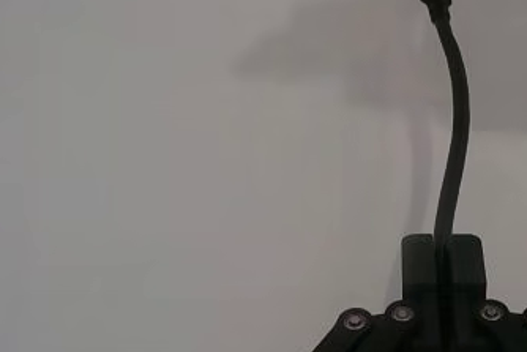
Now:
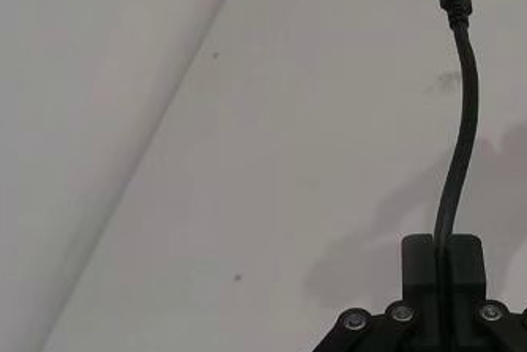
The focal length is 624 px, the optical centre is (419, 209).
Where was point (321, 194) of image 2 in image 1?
out of view
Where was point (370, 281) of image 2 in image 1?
[388, 39]
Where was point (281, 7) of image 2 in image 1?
out of view
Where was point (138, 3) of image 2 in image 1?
out of view
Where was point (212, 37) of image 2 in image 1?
out of view
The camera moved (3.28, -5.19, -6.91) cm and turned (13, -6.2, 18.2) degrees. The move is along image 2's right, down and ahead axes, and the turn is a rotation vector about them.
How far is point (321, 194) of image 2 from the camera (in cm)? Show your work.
Same point in image 1: out of view, so can't triangulate
Depth ≈ 43.4 cm
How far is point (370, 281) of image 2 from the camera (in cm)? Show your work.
Same point in image 1: (388, 39)
Lens distortion: small
Without the rotation = (388, 39) rotated by (-13, 6.2, -18.2) degrees = (427, 190)
Shift in y = 190 − 281 = -91 px
Pixels from centre = 190 − 209 = -19 px
Depth = (focal length × move down − pixels from centre × move ahead) ÷ shift = (624 × (-5.19) − (-19) × (-6.91)) ÷ (-91) = (-3238.56 − 131.29) ÷ (-91) = -3369.85 ÷ (-91) = 37.0 cm
